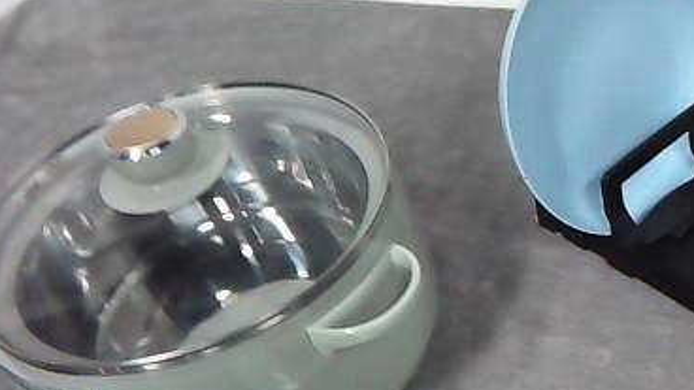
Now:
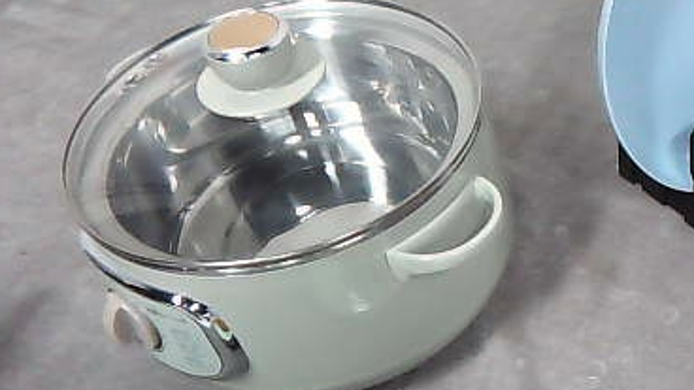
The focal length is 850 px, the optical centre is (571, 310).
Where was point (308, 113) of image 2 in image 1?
[218, 199]
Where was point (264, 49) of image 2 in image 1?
[165, 143]
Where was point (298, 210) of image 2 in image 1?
[218, 295]
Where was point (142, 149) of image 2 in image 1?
[49, 255]
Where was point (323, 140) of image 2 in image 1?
[236, 223]
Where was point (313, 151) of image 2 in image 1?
[228, 236]
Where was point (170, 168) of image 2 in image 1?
[80, 271]
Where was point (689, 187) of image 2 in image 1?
[606, 230]
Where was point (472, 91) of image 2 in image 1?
[380, 161]
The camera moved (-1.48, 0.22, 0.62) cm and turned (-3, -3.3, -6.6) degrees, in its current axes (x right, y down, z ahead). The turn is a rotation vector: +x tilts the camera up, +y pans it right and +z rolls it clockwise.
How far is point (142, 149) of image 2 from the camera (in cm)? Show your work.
Match in image 1: (49, 255)
Lens distortion: small
Without the rotation = (49, 255) rotated by (3, 3.3, 6.6) degrees = (123, 157)
Disparity in x = 123 − 142 = -19 px
Pixels from centre = 123 − 571 = -448 px
Depth = (focal length × move right − pixels from centre × move ahead) ÷ disparity = (850 × (-1.48) − (-448) × 0.62) ÷ (-19) = (-1258 − (-277.76)) ÷ (-19) = -980.24 ÷ (-19) = 51.6 cm
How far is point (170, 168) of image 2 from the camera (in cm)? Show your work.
Match in image 1: (80, 271)
Lens distortion: small
Without the rotation = (80, 271) rotated by (3, 3.3, 6.6) degrees = (151, 176)
Disparity in x = 151 − 170 = -19 px
Pixels from centre = 151 − 571 = -420 px
Depth = (focal length × move right − pixels from centre × move ahead) ÷ disparity = (850 × (-1.48) − (-420) × 0.62) ÷ (-19) = (-1258 − (-260.4)) ÷ (-19) = -997.6 ÷ (-19) = 52.5 cm
